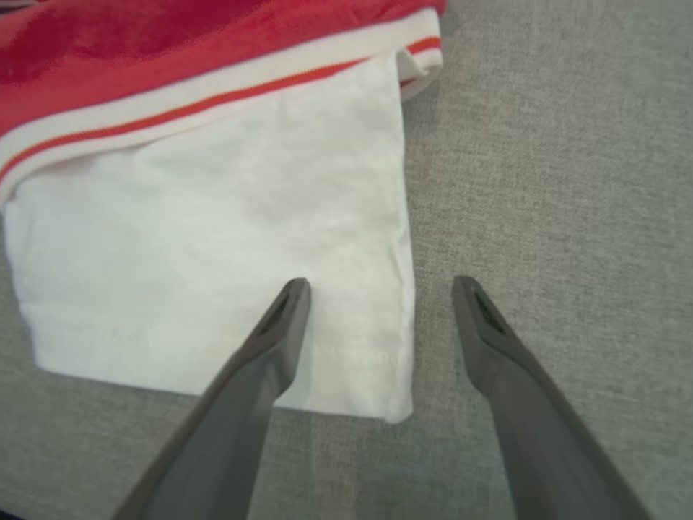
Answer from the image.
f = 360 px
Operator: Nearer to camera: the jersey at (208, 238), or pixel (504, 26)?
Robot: jersey at (208, 238)
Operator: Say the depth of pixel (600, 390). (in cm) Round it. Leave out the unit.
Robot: 10
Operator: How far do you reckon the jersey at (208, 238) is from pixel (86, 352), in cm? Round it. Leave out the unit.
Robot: 5
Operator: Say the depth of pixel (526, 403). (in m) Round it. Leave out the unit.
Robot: 0.07
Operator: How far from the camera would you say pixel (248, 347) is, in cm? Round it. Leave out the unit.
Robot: 8
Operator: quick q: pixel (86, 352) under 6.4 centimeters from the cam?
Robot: no
